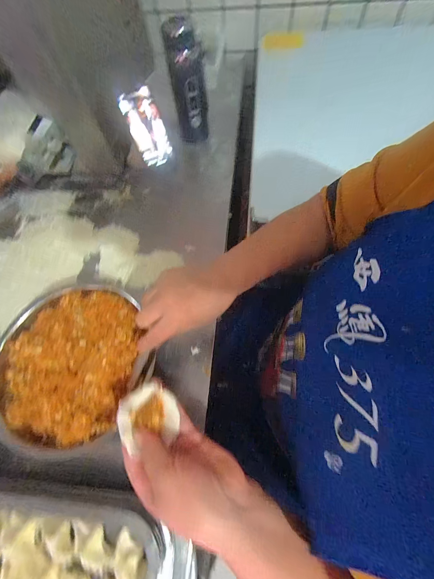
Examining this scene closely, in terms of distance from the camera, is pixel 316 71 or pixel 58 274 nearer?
pixel 58 274

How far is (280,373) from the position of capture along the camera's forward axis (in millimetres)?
330

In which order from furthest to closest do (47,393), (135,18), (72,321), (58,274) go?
(135,18), (58,274), (72,321), (47,393)

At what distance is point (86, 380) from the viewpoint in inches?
13.42

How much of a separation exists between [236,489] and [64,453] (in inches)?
8.63

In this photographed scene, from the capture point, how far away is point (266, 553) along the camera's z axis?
0.208 meters

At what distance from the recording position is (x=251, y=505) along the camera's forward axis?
221mm

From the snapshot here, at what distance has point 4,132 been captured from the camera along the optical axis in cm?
56.2

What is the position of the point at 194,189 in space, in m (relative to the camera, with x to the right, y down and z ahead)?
(-0.053, -0.240, 0.622)

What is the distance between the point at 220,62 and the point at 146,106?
1.160 ft

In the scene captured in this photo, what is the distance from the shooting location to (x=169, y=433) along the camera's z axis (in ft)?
0.888

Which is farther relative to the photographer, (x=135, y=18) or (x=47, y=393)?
(x=135, y=18)

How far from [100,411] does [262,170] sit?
700 millimetres

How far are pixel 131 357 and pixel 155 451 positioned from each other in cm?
13.4

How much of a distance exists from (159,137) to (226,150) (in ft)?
0.552

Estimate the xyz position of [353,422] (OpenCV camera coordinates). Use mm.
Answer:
(105, 102, 197)

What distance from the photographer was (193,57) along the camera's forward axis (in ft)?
1.740

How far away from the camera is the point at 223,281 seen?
1.053 ft

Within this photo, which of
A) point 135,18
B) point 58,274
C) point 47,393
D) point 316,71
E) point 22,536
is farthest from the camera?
point 316,71

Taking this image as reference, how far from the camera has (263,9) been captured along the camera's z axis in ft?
2.243

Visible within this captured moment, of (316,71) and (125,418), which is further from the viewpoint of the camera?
(316,71)

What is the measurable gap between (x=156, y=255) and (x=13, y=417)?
32.6 centimetres

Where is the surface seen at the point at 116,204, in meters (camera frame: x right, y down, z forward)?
(-0.236, -0.201, 0.607)
